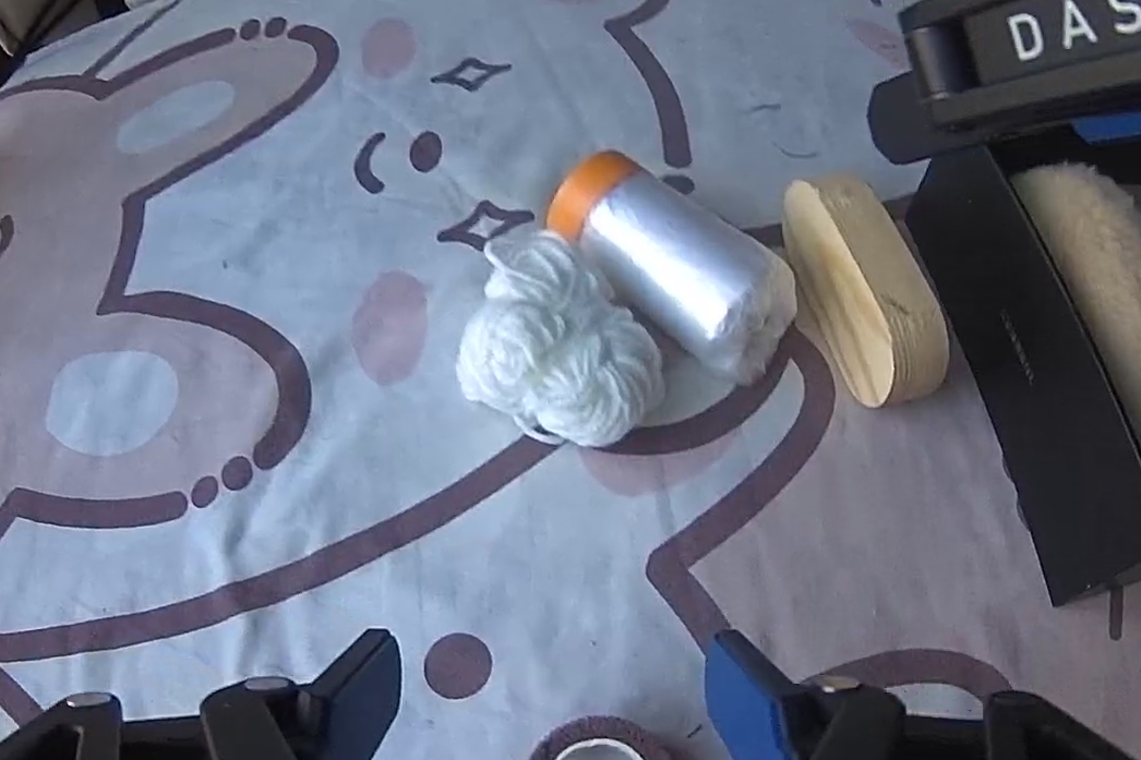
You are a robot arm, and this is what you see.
If the orange cap at (600, 172) tows the wooden block at (861, 280) behind it, which way is the pair heading in the image, right or left?
left

Would choosing the wooden block at (861, 280) be an error if the request was for whichever of the wooden block at (861, 280) and the white yarn ball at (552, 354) is further right in the image?
no

